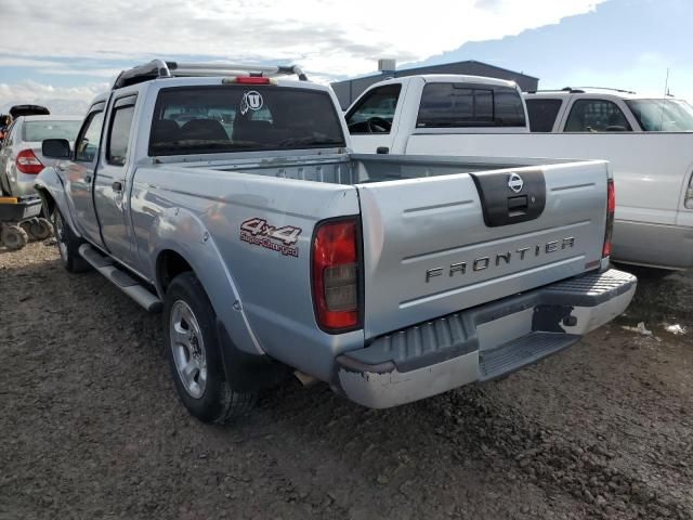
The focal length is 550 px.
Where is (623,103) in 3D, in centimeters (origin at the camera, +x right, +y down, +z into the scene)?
(349, -197, 693)

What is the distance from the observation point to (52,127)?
8.96m

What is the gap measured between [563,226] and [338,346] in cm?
142

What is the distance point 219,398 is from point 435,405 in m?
1.26

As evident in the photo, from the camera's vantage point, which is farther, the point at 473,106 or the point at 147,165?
the point at 473,106

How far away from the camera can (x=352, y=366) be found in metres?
2.07

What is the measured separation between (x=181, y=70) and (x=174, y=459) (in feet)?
9.42

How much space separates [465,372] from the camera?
2285 millimetres

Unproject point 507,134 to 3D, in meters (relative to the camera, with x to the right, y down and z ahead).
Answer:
(1.54, -1.20, 5.27)

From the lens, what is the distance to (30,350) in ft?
13.6

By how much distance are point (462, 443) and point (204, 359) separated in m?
1.46

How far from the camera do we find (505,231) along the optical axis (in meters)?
2.51

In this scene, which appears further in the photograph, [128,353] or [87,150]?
[87,150]

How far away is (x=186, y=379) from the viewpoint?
10.6ft

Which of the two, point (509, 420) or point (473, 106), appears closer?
point (509, 420)

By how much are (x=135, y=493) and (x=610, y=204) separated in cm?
284

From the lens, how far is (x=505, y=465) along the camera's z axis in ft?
8.90

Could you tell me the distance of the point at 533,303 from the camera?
273 cm

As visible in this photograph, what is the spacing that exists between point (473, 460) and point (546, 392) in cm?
92

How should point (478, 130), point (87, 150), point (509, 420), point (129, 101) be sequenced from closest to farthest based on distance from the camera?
point (509, 420)
point (129, 101)
point (87, 150)
point (478, 130)

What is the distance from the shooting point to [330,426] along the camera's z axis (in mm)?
3092

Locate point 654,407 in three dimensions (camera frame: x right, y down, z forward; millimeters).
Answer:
(1827, 877, 3260)

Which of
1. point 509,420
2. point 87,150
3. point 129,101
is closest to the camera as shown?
point 509,420
